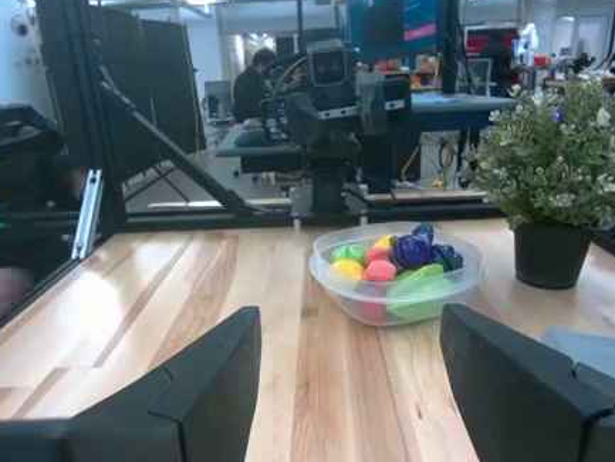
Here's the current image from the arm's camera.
depth check: the surface at (489, 181) vs the surface at (448, 88), which is farther

surface at (448, 88)

How far from the camera would you say the surface at (263, 457) is in centimeters?

30.7

Which is at a greater distance from the camera, the surface at (510, 360) or the surface at (148, 97)?

surface at (148, 97)

Estimate the real-world distance between the surface at (169, 40) and the surface at (510, 360). Measure in centimeters.

436.4

Does the surface at (425, 6) fall at a range of less than 250cm from the camera?

Yes

